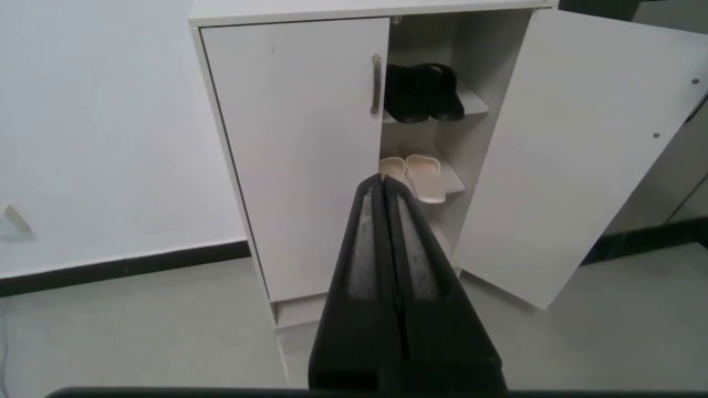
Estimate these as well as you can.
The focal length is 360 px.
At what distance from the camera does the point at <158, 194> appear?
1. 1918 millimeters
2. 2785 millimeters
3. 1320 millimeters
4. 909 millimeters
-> 4. 909 millimeters
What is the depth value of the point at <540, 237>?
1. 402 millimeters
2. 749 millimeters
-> 2. 749 millimeters
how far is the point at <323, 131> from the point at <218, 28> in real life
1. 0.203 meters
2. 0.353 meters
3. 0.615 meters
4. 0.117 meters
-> 1. 0.203 meters
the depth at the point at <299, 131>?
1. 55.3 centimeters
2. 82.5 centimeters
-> 1. 55.3 centimeters
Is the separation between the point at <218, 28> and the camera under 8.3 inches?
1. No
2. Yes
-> 1. No
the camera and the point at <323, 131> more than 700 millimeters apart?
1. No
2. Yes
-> 1. No
